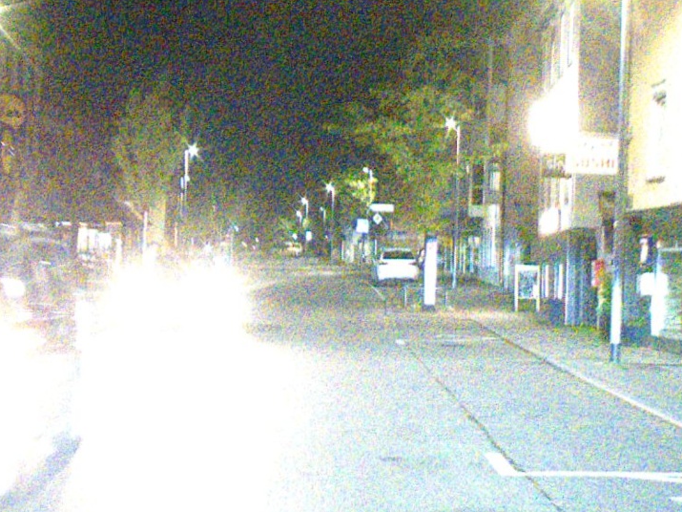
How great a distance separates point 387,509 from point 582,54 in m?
25.4

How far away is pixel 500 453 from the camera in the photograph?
12.1 meters

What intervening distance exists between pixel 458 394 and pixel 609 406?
1.91m

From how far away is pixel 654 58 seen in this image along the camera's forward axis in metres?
26.3

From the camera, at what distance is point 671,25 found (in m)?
25.3

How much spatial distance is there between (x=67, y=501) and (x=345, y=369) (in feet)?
36.9

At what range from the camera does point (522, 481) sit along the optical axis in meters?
10.6

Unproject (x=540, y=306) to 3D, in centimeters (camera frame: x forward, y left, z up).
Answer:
(3870, -501, -119)

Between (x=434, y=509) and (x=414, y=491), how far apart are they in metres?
0.85

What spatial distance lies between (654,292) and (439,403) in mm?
10319

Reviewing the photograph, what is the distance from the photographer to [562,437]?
13.2 m

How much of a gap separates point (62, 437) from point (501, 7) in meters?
47.2

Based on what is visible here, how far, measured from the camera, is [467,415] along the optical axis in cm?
1491

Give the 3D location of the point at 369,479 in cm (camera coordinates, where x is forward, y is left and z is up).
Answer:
(1073, -20, -148)

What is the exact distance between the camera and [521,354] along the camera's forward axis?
78.5 ft

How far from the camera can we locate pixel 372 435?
43.9 ft

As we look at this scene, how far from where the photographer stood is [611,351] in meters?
24.5

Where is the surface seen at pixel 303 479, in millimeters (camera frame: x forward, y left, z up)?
(10693, 258, -1469)
